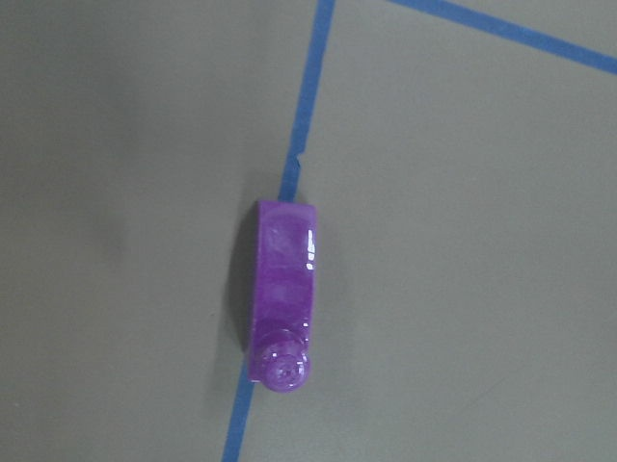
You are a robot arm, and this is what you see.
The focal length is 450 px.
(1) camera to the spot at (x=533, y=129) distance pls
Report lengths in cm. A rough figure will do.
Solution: 29 centimeters
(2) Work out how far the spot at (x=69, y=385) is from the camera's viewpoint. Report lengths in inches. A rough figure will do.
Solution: 10 inches
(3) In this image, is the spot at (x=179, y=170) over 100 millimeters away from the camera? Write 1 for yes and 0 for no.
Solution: 1
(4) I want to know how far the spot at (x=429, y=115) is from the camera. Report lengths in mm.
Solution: 271 millimeters
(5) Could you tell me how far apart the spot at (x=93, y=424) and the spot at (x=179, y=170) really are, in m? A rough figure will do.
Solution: 0.15 meters
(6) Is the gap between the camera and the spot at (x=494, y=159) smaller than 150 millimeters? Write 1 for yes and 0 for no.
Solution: 0
